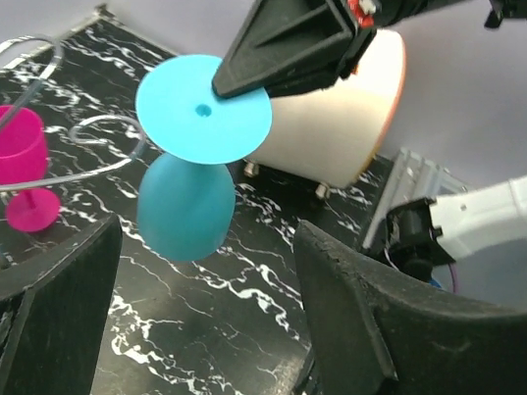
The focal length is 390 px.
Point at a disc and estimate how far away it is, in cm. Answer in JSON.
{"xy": [200, 127], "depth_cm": 20.9}
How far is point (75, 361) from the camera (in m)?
0.10
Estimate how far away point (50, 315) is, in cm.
8.6
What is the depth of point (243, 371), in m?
0.47
